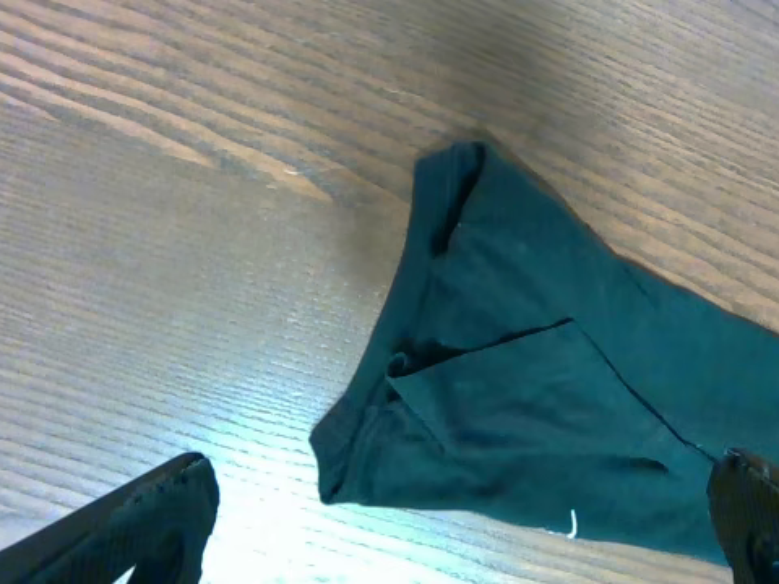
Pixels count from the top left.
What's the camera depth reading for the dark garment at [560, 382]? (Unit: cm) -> 29.2 centimetres
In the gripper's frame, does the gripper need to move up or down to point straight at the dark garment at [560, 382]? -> down
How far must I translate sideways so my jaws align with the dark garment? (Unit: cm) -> 5.3 centimetres to the right
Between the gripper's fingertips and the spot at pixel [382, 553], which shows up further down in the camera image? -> the spot at pixel [382, 553]
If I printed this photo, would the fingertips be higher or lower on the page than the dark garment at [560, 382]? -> lower
